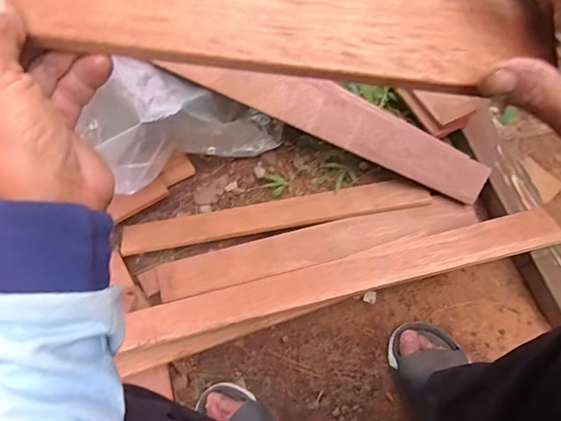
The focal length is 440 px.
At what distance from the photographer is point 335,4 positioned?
0.26 metres

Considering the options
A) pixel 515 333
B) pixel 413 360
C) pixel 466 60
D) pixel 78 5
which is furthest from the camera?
pixel 515 333

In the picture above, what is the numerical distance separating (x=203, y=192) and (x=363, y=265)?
0.32m

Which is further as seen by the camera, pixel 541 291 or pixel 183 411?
pixel 541 291

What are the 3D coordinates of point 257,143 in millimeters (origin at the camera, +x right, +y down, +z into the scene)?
(-44, -115, 819)

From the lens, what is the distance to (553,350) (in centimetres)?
37.3

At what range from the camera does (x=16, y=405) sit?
169 millimetres

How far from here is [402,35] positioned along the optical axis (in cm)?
26.0

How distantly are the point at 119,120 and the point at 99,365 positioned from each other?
0.66 meters

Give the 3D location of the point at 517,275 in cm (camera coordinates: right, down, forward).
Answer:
(37.1, 10.8, 71.2)

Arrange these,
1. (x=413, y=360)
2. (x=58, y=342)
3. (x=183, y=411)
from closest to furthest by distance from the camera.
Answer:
(x=58, y=342) → (x=183, y=411) → (x=413, y=360)

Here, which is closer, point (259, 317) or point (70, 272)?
point (70, 272)

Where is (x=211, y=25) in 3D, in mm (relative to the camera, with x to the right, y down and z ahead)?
(-37, -93, 241)

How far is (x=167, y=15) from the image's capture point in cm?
24.0

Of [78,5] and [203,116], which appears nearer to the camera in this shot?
[78,5]

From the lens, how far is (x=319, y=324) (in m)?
0.68

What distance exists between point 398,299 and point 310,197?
22.6 centimetres

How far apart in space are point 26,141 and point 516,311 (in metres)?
0.72

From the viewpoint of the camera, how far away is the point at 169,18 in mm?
240

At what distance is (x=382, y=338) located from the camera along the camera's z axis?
0.67 m

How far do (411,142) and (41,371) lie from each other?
0.68 m

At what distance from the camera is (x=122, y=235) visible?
30.15 inches

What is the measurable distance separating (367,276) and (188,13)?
19.96 inches
